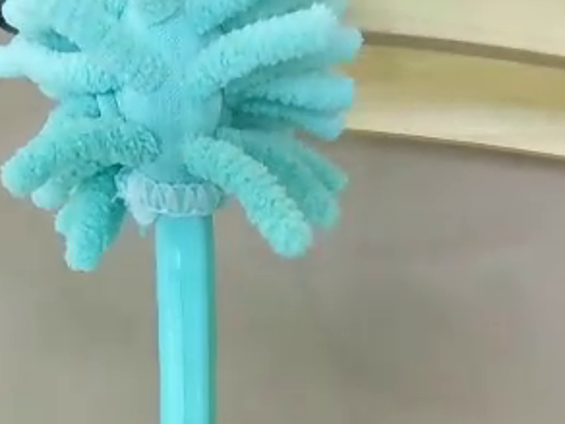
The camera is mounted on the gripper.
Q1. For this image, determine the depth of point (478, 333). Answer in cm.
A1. 51.2

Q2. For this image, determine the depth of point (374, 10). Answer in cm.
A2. 18.7

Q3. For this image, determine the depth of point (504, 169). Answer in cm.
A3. 51.3

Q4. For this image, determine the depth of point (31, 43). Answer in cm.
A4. 10.8

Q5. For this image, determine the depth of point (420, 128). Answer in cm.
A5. 36.3

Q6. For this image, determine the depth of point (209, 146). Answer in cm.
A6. 10.4

